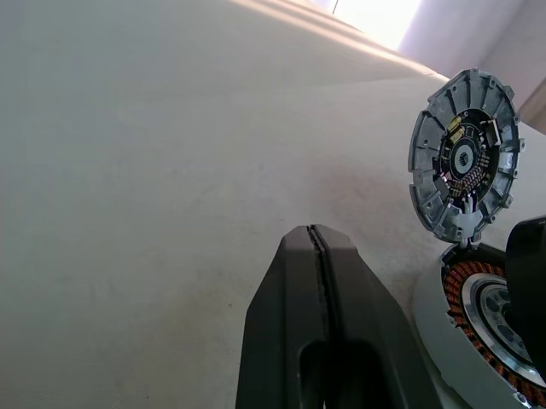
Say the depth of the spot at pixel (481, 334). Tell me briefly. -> Somewhere near 15.6cm.
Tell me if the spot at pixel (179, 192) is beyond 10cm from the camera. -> Yes.
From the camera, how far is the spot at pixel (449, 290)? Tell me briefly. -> 17.0cm or so.
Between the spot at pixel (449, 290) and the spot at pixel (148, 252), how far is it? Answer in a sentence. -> They're about 15.0cm apart.
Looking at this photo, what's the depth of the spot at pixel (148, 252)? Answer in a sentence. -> The camera is 15.4cm from the spot at pixel (148, 252).
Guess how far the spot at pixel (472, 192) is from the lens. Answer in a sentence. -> The camera is 19.6cm from the spot at pixel (472, 192).
